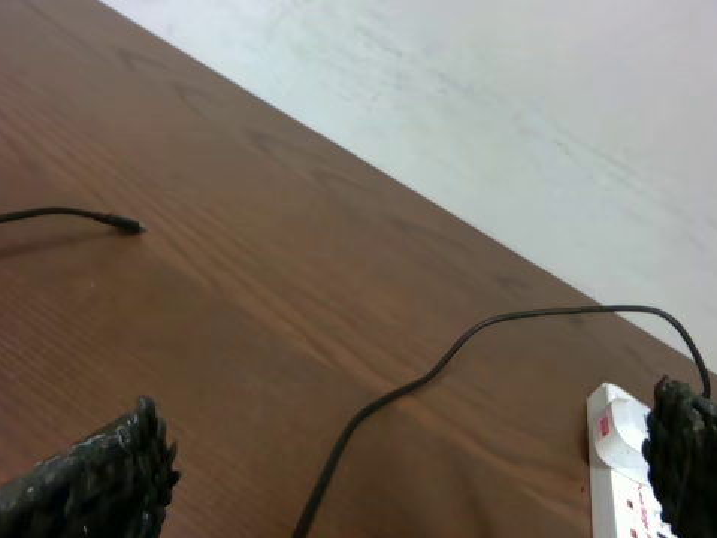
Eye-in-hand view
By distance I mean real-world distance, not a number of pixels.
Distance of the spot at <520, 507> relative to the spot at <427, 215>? ~361 mm.
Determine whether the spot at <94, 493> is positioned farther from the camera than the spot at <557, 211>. No.
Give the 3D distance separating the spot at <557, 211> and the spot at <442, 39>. ~244 mm.
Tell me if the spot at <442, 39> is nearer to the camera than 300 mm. No.
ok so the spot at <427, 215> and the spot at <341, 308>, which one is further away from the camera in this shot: The spot at <427, 215>.
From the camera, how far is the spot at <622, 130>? ~512 mm.
